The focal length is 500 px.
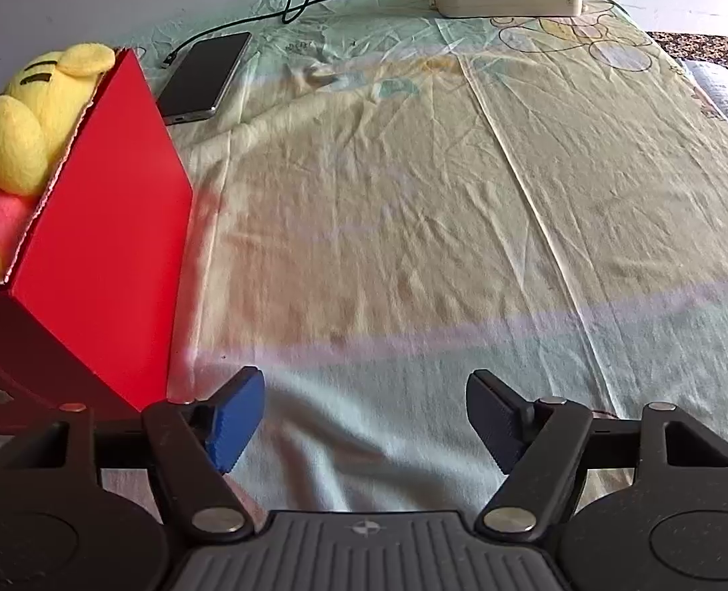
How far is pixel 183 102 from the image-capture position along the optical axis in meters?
0.42

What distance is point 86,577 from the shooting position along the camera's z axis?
0.144 ft

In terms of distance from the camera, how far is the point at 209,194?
0.34 metres

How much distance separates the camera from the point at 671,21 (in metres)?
0.63

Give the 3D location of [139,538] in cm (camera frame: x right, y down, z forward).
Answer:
(-2.8, 3.1, 5.2)

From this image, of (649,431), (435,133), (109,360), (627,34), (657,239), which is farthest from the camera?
(627,34)

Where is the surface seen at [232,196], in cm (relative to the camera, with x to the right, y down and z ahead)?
(-9.4, -6.9, 34.1)

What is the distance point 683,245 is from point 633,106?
153 mm

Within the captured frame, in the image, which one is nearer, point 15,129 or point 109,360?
point 15,129

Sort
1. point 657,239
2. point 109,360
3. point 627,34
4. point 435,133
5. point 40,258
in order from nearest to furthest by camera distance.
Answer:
point 40,258 → point 109,360 → point 657,239 → point 435,133 → point 627,34

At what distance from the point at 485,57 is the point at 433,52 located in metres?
0.05

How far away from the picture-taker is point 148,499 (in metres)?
0.20

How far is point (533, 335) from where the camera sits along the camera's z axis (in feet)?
0.81

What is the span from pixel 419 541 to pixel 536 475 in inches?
0.91

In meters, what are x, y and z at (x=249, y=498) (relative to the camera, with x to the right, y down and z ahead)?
(-0.054, 0.096, 0.217)

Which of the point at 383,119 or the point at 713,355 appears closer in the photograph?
the point at 713,355

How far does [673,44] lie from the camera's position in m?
0.62

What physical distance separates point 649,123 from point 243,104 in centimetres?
35.1

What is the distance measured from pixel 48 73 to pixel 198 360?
0.559ft

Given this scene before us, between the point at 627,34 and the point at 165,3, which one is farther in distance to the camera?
the point at 165,3

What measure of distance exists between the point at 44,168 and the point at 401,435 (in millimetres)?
203

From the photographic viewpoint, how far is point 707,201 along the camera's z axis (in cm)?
28.1

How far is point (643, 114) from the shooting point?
0.34 metres
